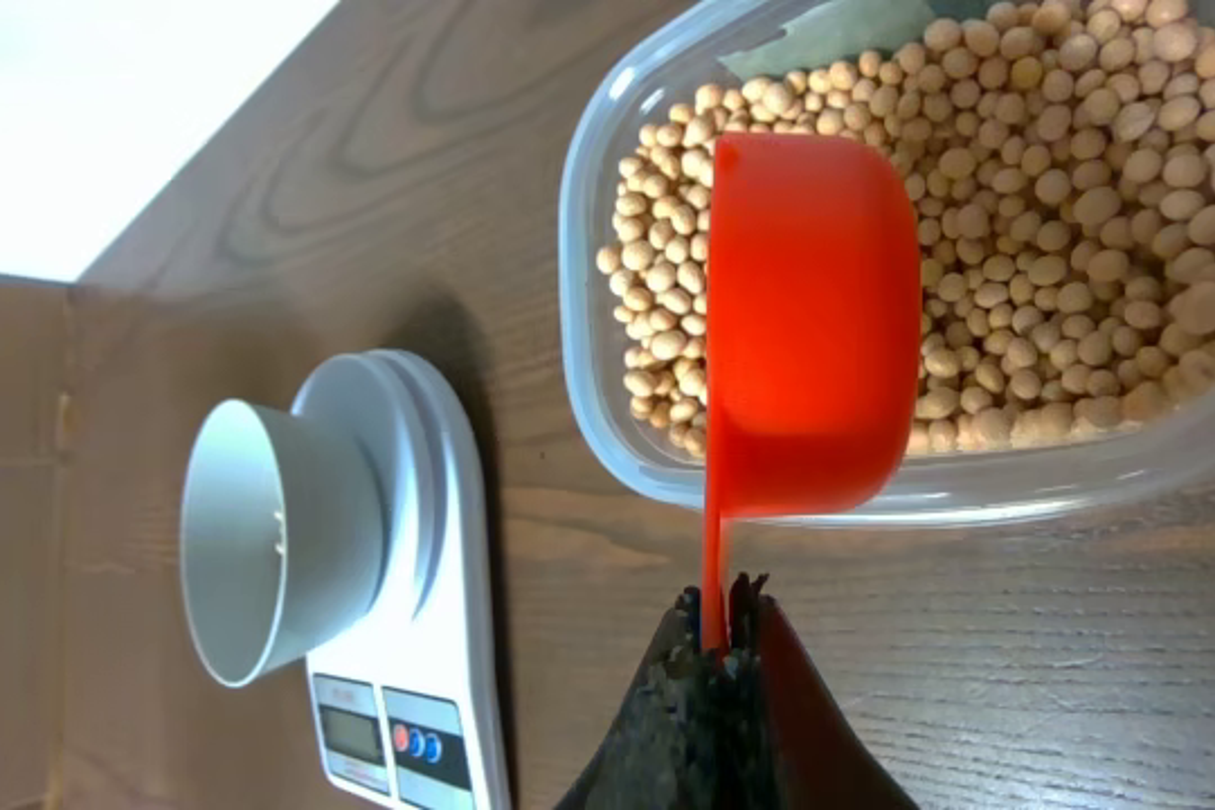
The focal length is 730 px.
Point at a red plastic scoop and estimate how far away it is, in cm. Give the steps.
Location: (813, 307)
Edges: (710, 391), (915, 394)
Size in pixels = sqrt((915 - 710)^2 + (394 - 391)^2) = 205 px
Physical size ≈ 2.8 cm
Distance from the camera = focal length * physical size / size in pixels = 730 * 2.8 / 205 = 10.0 cm
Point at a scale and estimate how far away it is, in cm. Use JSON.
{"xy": [403, 673], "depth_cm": 33.2}
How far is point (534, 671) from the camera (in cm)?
30.9
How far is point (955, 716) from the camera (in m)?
0.198
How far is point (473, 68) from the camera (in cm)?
35.7
